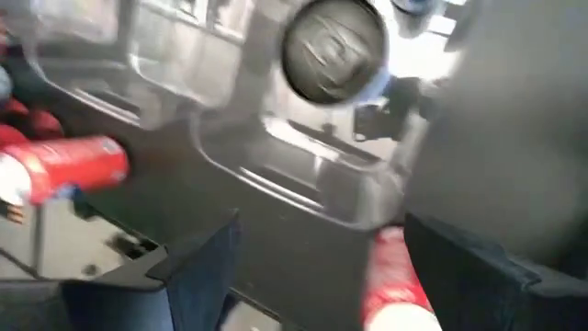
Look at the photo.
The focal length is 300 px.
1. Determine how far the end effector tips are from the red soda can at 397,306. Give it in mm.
That's about 137 millimeters.
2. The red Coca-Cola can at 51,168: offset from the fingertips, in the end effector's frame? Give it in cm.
It's 27 centimeters left, 6 centimeters down and 20 centimeters forward.
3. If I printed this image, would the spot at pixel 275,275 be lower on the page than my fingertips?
Yes.
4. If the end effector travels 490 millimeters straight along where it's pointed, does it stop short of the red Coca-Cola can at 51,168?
no
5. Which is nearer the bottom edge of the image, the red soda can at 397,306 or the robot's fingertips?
The red soda can at 397,306 is nearer the bottom of the image than the robot's fingertips.
